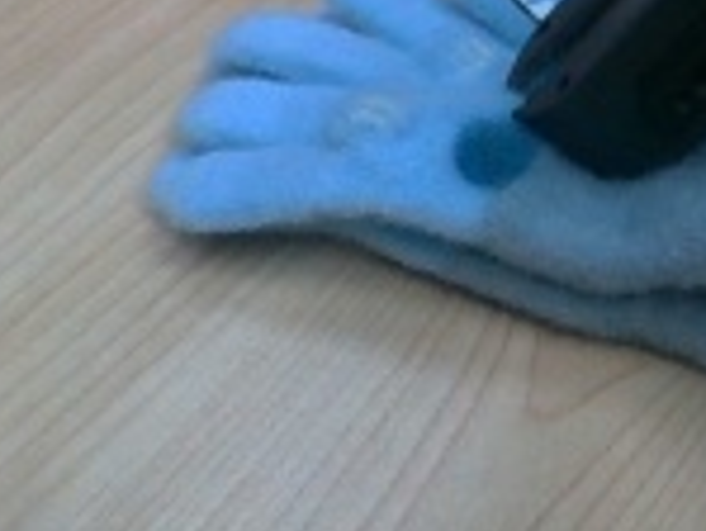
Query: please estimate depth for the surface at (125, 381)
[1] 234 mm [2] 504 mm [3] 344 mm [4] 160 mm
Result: 4
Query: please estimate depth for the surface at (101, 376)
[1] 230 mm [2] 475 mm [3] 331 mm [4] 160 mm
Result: 4
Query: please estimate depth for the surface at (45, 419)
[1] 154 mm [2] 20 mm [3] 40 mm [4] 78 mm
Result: 1
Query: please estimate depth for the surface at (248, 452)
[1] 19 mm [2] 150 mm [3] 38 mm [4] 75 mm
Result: 2
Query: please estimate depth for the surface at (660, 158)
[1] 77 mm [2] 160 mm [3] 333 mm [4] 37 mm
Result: 2
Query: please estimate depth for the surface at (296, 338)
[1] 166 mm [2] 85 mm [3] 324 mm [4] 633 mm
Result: 1
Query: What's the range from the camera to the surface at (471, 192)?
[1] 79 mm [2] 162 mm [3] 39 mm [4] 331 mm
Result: 2
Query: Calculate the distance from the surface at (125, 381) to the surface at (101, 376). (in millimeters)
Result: 4 mm
